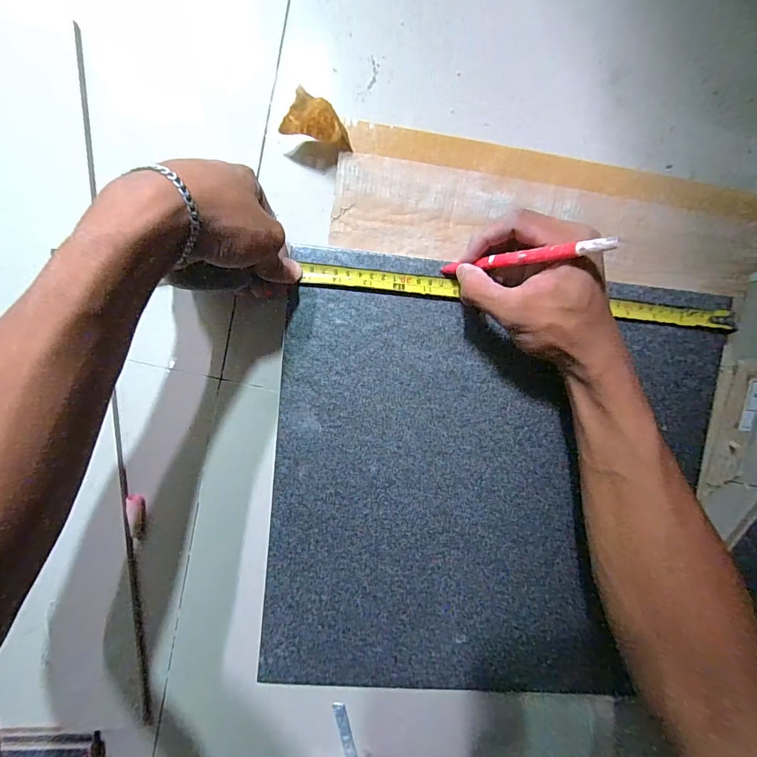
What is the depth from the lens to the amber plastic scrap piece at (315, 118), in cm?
31.6
